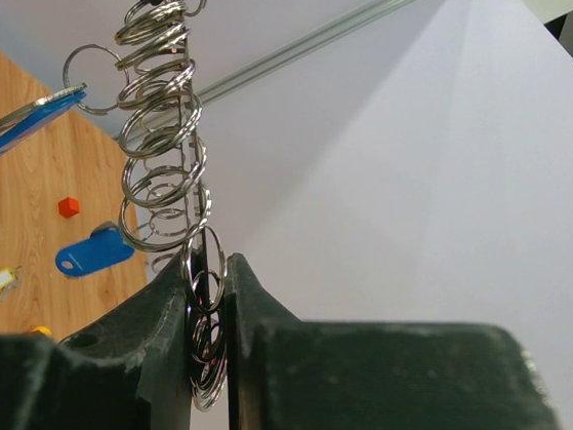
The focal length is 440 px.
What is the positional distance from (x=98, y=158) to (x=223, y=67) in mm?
365

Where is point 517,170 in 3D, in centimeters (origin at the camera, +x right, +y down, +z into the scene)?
(40.1, -7.8, 82.7)

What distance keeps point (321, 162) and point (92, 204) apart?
1.563ft

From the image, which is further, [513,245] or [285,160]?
[285,160]

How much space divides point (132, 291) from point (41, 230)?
24.6 cm

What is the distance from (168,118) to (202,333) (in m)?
0.05

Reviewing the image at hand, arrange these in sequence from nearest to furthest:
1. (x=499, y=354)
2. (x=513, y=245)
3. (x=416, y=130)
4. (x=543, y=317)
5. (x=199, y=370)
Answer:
(x=499, y=354) → (x=199, y=370) → (x=543, y=317) → (x=513, y=245) → (x=416, y=130)

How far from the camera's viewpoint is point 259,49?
1.03 m

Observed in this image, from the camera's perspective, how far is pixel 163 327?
8.3cm

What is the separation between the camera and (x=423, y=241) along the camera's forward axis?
0.83 metres

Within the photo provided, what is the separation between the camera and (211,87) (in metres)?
1.07

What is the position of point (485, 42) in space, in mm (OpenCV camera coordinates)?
(396, -348, 934)

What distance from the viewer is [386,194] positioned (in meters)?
0.88

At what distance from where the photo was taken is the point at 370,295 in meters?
0.82

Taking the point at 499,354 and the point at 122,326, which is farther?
the point at 122,326

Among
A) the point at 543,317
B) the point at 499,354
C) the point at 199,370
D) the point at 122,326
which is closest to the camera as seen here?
the point at 499,354

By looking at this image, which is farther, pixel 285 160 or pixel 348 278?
pixel 285 160

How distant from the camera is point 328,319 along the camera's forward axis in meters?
0.82

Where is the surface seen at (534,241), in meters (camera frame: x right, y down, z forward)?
(0.404, 0.043, 0.780)

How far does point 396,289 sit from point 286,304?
0.658 ft

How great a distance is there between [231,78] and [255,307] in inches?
40.95

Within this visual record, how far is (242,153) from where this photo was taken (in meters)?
1.00

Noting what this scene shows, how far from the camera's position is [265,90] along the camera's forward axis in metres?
1.05
